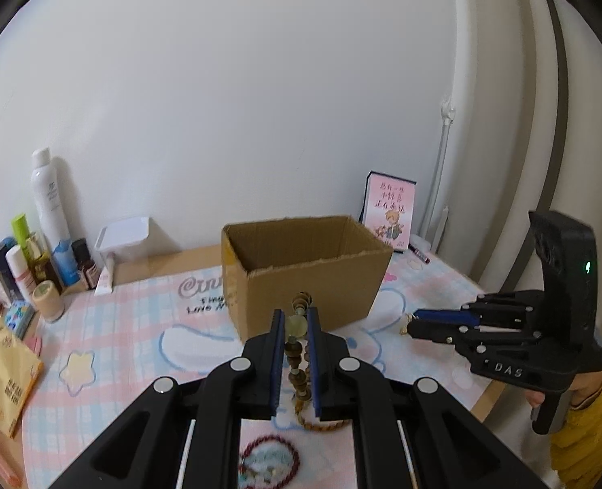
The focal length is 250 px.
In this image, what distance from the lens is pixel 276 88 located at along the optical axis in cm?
39.4

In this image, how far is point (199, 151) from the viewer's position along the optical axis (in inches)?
15.20

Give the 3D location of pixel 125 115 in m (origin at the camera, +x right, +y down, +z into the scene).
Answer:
(-0.282, -0.213, 0.287)

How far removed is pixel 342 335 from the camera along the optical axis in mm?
306

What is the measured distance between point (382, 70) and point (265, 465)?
2.370 ft

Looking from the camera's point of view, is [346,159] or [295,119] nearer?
[295,119]

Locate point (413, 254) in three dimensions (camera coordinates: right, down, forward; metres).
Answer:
(0.256, 0.021, 0.527)

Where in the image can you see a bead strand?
(300, 363)

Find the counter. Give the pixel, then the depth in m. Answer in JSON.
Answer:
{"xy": [140, 334], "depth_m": 0.253}

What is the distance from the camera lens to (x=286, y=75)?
389mm

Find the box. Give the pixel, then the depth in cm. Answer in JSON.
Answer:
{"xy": [306, 269], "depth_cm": 22.8}

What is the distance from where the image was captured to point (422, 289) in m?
0.412

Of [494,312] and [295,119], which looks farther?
[295,119]

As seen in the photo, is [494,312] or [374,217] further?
[374,217]

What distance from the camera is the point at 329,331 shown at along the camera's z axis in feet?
1.010

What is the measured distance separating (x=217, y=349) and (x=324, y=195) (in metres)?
0.409

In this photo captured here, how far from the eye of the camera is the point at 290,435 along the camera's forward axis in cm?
18.3

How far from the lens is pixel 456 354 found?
0.918 feet

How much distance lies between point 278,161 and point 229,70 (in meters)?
0.204

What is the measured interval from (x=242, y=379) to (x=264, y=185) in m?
0.445
